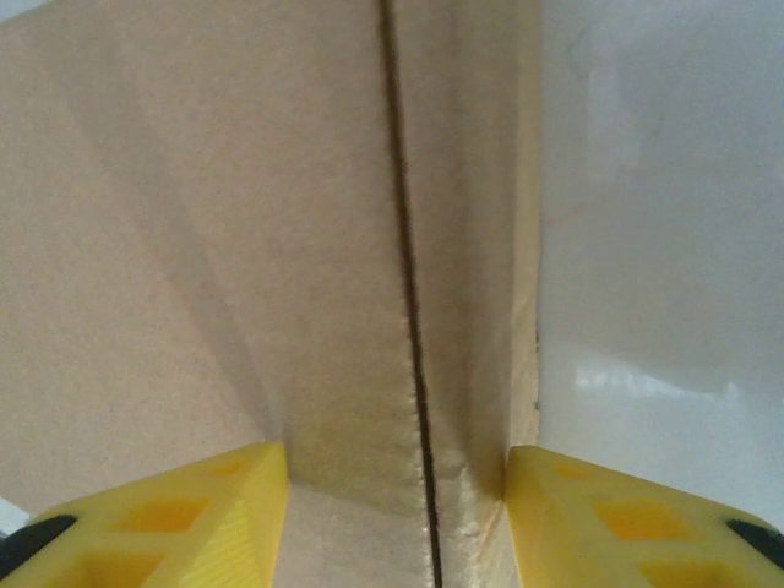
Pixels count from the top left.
Wrist-cam up/down from the gripper's centerline toward the plain brown cardboard paper box at (x=267, y=202) = up
the plain brown cardboard paper box at (x=267, y=202) L/R of the fingertips = left
the plain brown cardboard paper box at (x=267, y=202) ahead of fingertips along the gripper's axis (centimeters) = 2.5
